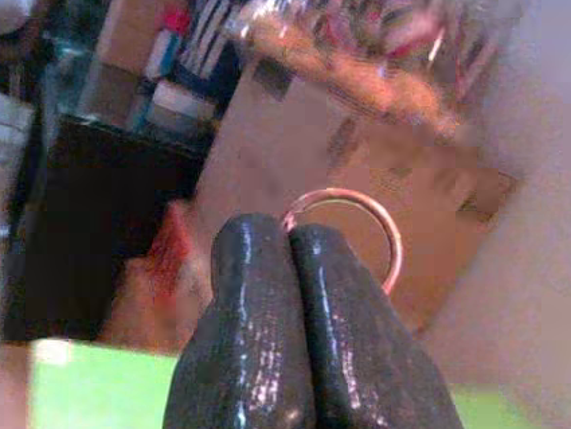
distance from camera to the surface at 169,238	96 cm.
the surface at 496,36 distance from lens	83 cm.
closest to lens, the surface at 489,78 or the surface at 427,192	The surface at 427,192.
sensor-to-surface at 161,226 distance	101 cm.
